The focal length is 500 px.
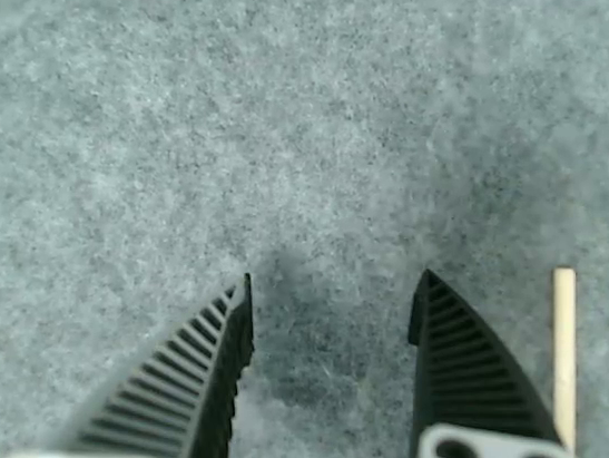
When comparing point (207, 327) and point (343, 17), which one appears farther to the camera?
point (343, 17)

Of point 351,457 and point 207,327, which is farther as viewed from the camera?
point 351,457

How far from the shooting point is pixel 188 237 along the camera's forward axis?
0.458 feet

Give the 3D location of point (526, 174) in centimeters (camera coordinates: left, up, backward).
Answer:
(-6.6, 1.6, -15.1)

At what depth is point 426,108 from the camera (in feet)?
0.48

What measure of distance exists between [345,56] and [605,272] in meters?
0.10

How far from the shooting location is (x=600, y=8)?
150mm

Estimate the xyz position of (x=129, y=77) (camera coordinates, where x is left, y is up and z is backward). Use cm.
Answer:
(4.7, 4.0, -13.5)

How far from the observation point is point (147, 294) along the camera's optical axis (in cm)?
13.9

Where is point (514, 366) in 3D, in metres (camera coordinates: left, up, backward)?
(-0.039, -0.025, -0.094)

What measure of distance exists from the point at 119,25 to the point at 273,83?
1.68 inches

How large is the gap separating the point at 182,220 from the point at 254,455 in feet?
0.23

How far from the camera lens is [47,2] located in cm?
13.1

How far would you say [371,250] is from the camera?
146mm

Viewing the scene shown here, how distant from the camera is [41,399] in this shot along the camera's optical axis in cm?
13.8

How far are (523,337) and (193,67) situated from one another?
0.412ft

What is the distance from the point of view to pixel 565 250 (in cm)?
15.4

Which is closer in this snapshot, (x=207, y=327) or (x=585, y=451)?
(x=207, y=327)

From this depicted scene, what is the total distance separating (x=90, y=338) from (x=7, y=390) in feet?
0.09

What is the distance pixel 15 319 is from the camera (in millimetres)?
135

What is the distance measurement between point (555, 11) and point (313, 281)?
106 millimetres
